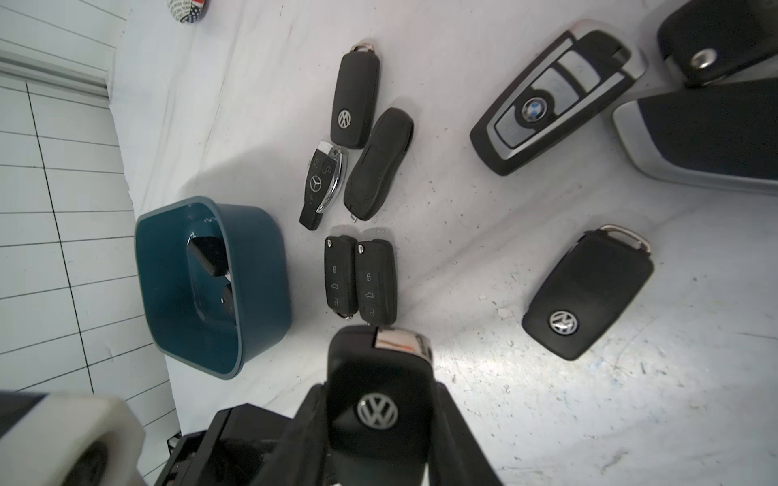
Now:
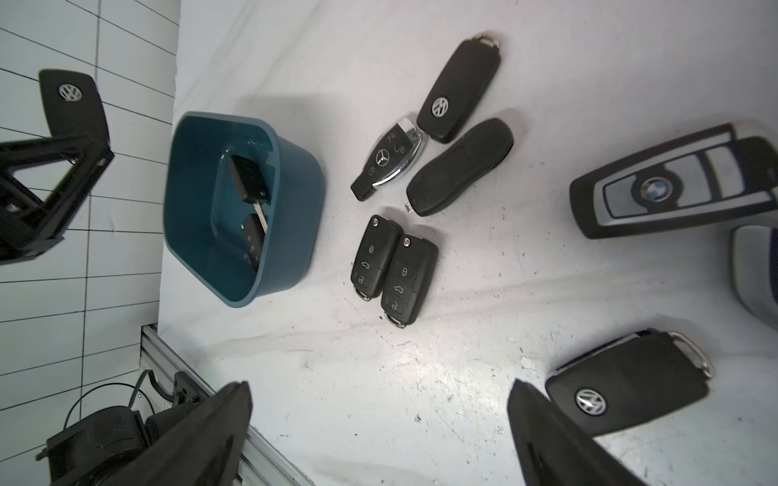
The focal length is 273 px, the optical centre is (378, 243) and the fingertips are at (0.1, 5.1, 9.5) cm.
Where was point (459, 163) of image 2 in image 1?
[375, 159]
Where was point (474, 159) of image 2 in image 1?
[386, 150]
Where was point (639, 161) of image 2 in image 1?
[511, 92]
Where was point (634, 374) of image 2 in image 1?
[586, 279]
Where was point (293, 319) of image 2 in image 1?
[296, 368]
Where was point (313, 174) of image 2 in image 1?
[265, 224]
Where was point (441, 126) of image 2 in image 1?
[351, 135]
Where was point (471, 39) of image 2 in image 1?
[349, 52]
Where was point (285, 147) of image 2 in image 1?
[226, 211]
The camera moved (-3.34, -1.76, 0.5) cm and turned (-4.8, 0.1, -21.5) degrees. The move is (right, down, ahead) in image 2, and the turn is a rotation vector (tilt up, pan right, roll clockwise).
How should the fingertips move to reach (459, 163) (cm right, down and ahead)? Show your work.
Match in image 1: (375, 159)
Lens distortion: small
Without the rotation = (375, 159) rotated by (4.8, -0.1, 21.5) degrees = (411, 139)
Disparity in x = 411 − 459 = -48 px
Pixels from centre = 411 − 378 = 33 px
Depth = (focal length × move right − pixels from centre × move ahead) ÷ disparity = (273 × (-3.34) − 33 × 0.5) ÷ (-48) = (-911.82 − 16.5) ÷ (-48) = -928.32 ÷ (-48) = 19.3 cm
Right of the camera ≈ 5.7 cm
Down from the camera ≈ -5.3 cm
Offset = (right, down, depth) − fingertips = (5.7, -5.3, 19.3) − (0.1, 5.1, 9.5) = (5.6, -10.4, 9.8) cm
If I closed now, would that point be between the fingertips? no
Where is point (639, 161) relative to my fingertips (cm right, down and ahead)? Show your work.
Match in image 1: (511, 92)
Lens distortion: small, but non-square pixels can throw off triangulation
Depth by eye ≈ 13.5 cm
Right of the camera ≈ 13.0 cm
Down from the camera ≈ -3.8 cm
Offset = (right, down, depth) − fingertips = (13.0, -3.8, 13.5) − (0.1, 5.1, 9.5) = (12.9, -8.9, 4.0) cm
If I closed now, would that point be between the fingertips? no
